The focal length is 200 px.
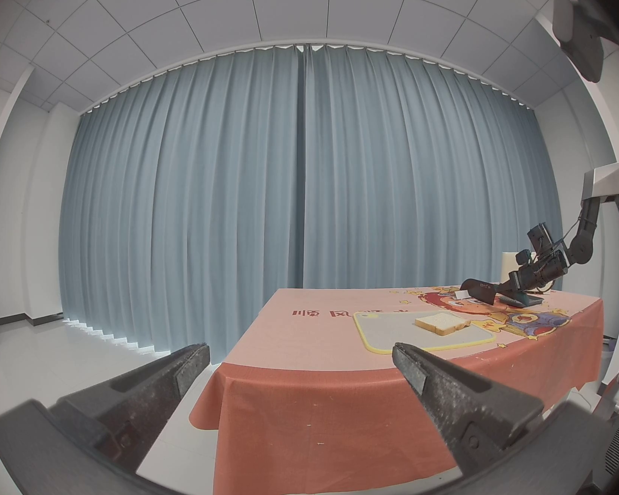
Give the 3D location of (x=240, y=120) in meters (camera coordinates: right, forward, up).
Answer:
(-0.519, 1.293, 0.989)

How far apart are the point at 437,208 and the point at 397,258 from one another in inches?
20.02

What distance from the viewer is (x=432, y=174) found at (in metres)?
1.321

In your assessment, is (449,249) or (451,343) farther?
(449,249)

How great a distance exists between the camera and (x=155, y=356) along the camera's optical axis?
3.887ft

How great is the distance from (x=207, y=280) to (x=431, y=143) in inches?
79.58

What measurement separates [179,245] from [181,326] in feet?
2.070

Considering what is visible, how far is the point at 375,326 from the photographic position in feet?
1.209

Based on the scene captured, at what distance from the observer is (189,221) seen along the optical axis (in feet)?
4.181

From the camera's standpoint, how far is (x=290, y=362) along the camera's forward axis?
9.49 inches

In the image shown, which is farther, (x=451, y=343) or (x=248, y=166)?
(x=248, y=166)

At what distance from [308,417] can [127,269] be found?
1.885m

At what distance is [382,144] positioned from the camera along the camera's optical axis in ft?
4.343

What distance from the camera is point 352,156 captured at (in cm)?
131.7

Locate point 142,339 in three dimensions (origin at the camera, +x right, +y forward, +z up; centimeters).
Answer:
(-144.2, 123.2, -80.1)

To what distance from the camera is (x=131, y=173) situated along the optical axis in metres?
1.269

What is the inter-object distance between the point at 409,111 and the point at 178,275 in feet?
7.476

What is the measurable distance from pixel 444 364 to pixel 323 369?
0.196 meters

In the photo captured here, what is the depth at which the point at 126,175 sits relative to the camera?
126.7cm

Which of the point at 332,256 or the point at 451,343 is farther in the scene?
the point at 332,256

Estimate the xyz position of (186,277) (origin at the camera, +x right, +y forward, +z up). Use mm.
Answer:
(-895, 1251, -218)
